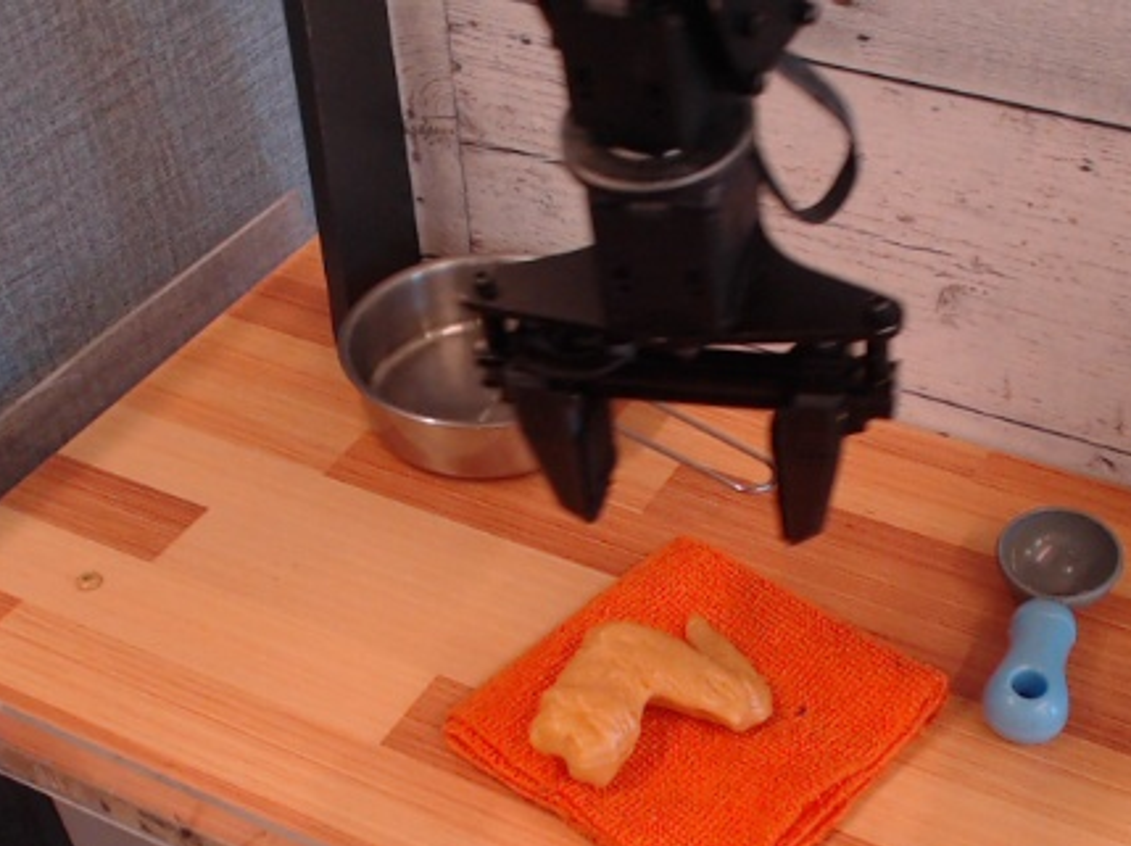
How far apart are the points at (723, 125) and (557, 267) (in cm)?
6.4
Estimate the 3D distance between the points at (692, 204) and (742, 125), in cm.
1.9
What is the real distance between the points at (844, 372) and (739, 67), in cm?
8.1
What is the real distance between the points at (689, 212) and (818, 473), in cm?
7.4
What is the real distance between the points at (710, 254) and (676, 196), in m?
0.016
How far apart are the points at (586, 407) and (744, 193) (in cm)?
7.1
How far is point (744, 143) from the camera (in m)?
0.327
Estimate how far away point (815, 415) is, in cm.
36.4
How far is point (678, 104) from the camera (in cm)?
31.2
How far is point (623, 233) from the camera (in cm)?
34.1
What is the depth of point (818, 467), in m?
0.377
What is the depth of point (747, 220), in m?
0.367
